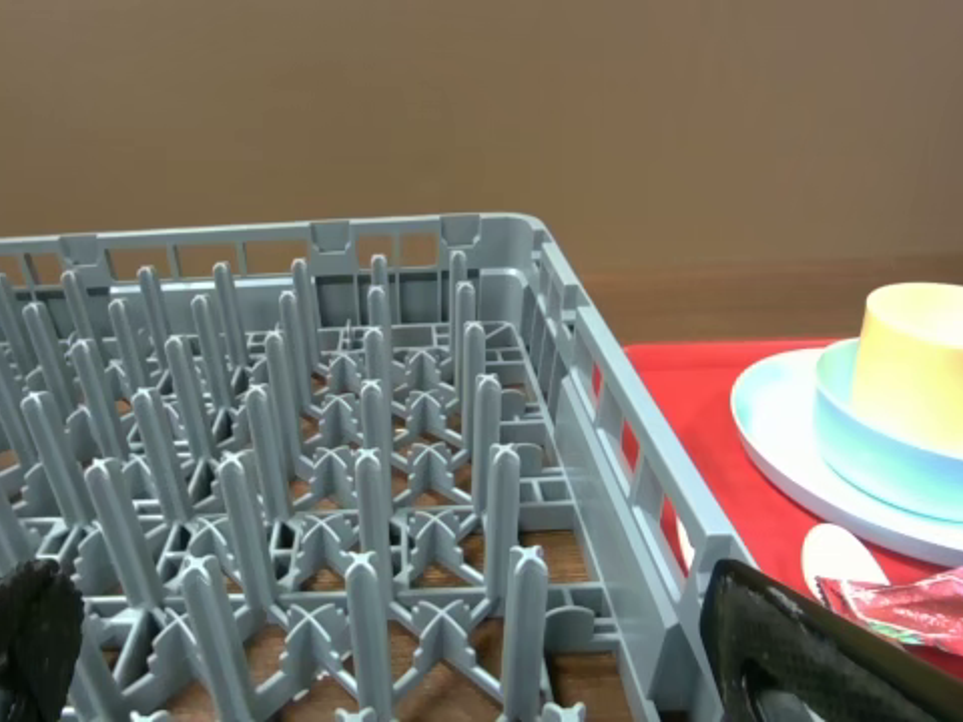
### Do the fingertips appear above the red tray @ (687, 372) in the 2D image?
No.

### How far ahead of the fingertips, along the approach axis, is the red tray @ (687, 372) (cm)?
Around 33.4 centimeters to go.

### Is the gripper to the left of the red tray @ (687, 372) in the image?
yes

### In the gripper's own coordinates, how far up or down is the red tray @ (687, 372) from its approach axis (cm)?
The gripper should go 13.4 centimeters down.

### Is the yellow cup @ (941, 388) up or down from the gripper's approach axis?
Move down.

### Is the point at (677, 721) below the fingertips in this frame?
Yes.

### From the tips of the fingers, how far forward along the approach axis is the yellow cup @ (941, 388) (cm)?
Roughly 19.7 centimeters.

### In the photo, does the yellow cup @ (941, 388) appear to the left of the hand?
no

